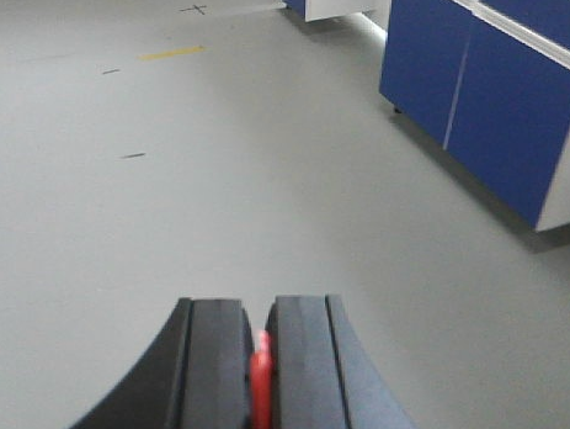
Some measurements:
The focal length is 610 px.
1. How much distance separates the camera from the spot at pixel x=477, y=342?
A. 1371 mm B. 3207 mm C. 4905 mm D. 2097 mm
A.
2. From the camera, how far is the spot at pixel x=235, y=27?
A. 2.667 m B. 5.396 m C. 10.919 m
A.
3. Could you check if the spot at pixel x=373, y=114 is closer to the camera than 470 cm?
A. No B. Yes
B.
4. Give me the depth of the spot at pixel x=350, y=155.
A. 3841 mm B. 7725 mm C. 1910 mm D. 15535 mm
C.
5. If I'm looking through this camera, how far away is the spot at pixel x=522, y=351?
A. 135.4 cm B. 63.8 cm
A.
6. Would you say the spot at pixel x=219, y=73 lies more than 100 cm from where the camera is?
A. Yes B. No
A.
